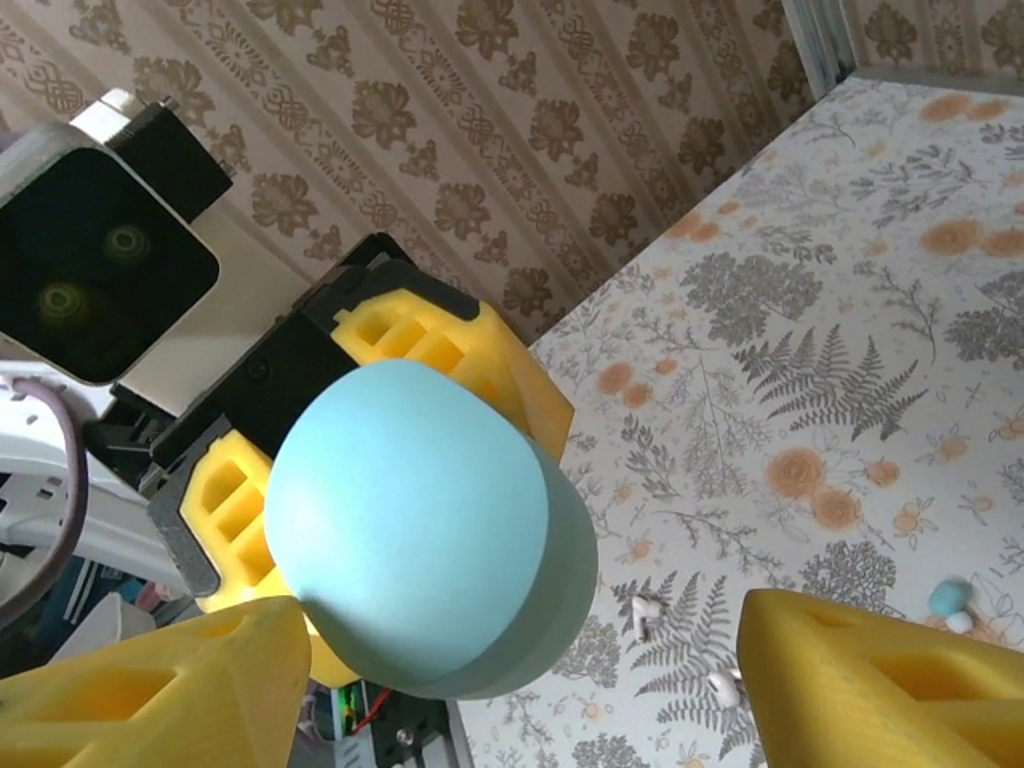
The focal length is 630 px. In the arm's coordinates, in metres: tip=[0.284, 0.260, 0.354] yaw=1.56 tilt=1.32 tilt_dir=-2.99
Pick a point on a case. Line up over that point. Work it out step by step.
Case: at (424, 528)
Where the gripper would land: (524, 621)
Error right in the picture ≈ -0.001 m
Error up in the picture ≈ 0.003 m
Picture right, in the arm's axes = (cos(yaw), sin(yaw)) = (cos(1.56), sin(1.56)) = (0.011, 1.000)
Picture up, in the arm's axes = (-sin(yaw), cos(yaw)) = (-1.000, 0.011)
Move = error right · picture right + error up · picture up = -0.001 · (0.011, 1.000) + 0.003 · (-1.000, 0.011) = (-0.003, -0.001) m
New position = tip + move = (0.284, 0.260) + (-0.003, -0.001) = (0.281, 0.259) m
Length of the move = √((-0.003)² + (-0.001)²) = 0.003 m
Lined up to begin with (within 0.02 m)? 0.003 < 0.02, so yes
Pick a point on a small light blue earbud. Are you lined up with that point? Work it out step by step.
Small light blue earbud: at (952, 600)
Where the gripper would land: (524, 621)
Error right in the picture ≈ 0.076 m
Error up in the picture ≈ 0.128 m
Picture right, in the arm's axes = (cos(yaw), sin(yaw)) = (cos(1.56), sin(1.56)) = (0.011, 1.000)
Picture up, in the arm's axes = (-sin(yaw), cos(yaw)) = (-1.000, 0.011)
Move = error right · picture right + error up · picture up = 0.076 · (0.011, 1.000) + 0.128 · (-1.000, 0.011) = (-0.127, 0.077) m
New position = tip + move = (0.284, 0.260) + (-0.127, 0.077) = (0.157, 0.337) m
Length of the move = √((-0.127)² + 0.077²) = 0.149 m
Lined up (within 0.02 m)? 0.149 ≥ 0.02, so no
